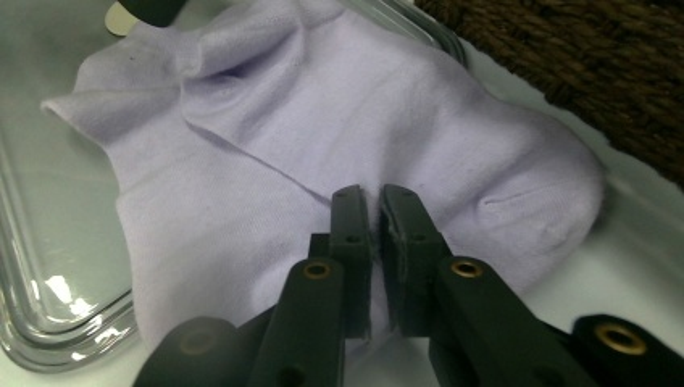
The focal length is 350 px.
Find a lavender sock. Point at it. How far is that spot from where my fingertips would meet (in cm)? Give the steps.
Where the fingertips would meet: at (368, 213), depth: about 11.2 cm
Lavender sock: at (339, 152), depth: about 10.6 cm
Ahead = object depth - fingertip depth = 10.6 - 11.2 = -0.6 cm
Right of the fingertips: about -0.9 cm
Down from the fingertips: about -1.9 cm
Straight-line distance = sqrt(ahead^2 + right^2 + down^2) = sqrt((-0.6)^2 + (-0.9)^2 + (-1.9)^2) = 2.2 cm
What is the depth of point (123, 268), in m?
0.12
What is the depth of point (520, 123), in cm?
10.3
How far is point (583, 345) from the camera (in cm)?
5.3
